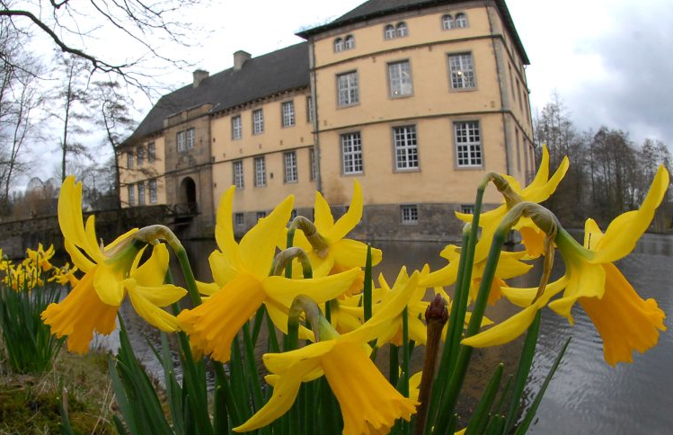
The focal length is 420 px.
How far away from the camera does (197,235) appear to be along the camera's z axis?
2570cm

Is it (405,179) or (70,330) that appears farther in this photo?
(405,179)

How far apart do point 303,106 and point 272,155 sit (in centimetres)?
324

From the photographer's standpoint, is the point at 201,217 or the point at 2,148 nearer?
the point at 2,148

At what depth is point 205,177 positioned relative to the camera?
2637cm

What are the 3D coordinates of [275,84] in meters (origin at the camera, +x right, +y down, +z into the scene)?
(-3.42, -7.42, 23.65)

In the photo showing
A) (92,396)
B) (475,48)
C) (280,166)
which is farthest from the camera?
(280,166)

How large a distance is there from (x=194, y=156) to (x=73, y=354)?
24594 mm

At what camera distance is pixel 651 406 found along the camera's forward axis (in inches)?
125

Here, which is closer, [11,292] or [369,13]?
[11,292]

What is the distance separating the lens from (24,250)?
56.9 ft

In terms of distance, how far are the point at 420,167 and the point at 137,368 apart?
1806 centimetres

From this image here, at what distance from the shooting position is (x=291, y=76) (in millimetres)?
23225

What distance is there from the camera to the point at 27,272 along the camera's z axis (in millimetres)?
3307

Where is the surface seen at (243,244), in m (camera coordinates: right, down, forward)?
(-0.13, 0.04, 0.57)

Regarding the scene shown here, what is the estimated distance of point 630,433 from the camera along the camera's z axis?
110 inches

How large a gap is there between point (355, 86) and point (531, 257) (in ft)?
65.9

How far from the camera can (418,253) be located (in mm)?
12982

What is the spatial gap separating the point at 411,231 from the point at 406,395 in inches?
692

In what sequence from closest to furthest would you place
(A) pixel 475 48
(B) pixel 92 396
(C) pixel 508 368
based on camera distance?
(B) pixel 92 396, (C) pixel 508 368, (A) pixel 475 48

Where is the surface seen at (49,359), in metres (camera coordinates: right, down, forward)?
(-1.91, 0.94, 2.78)

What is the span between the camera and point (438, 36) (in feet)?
59.4

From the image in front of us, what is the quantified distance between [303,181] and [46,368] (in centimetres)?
1975
